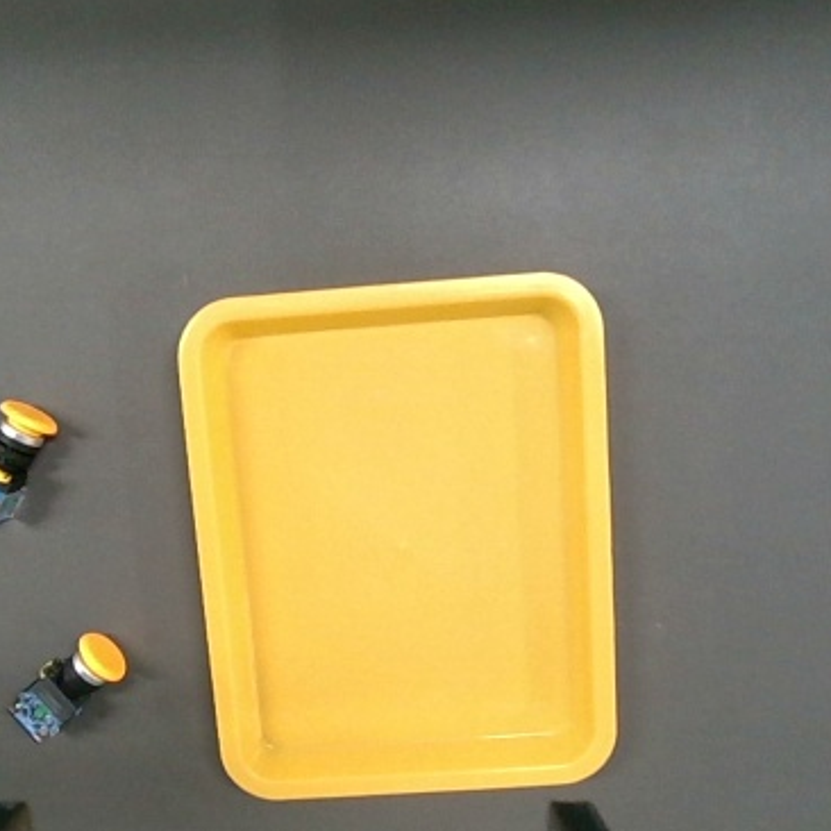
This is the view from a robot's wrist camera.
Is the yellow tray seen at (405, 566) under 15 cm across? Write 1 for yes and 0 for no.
0
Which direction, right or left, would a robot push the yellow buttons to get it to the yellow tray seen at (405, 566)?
right
